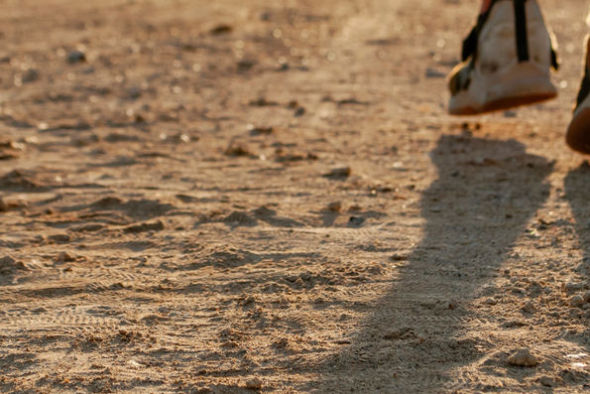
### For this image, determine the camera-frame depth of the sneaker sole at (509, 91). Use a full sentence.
Relative to the camera, the sneaker sole at (509, 91) sits at a depth of 1.53 metres.

